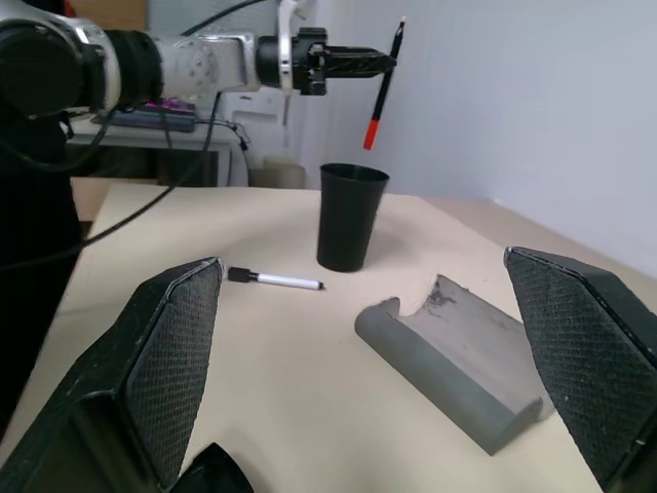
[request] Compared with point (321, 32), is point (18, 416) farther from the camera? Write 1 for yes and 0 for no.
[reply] 0
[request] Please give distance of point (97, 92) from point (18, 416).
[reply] Approx. 22.7cm.
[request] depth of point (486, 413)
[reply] Approx. 26.5cm.
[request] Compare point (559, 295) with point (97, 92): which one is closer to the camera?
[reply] Point (559, 295).
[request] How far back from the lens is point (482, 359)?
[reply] Approx. 34.6cm.
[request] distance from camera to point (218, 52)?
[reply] Approx. 37.8cm.
